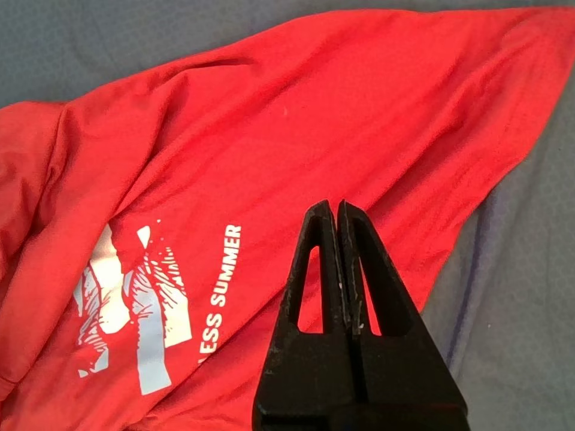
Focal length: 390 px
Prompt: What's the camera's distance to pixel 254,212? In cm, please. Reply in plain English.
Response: Somewhere near 28cm.

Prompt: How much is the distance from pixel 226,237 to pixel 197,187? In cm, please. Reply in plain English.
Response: I get 4cm.

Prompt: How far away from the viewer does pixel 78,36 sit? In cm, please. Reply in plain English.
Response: About 30cm from the camera.

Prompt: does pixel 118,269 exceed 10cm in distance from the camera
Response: Yes

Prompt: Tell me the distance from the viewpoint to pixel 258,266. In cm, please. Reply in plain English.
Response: Around 28cm.

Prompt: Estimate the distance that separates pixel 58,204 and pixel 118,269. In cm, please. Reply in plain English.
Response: Looks like 7cm.

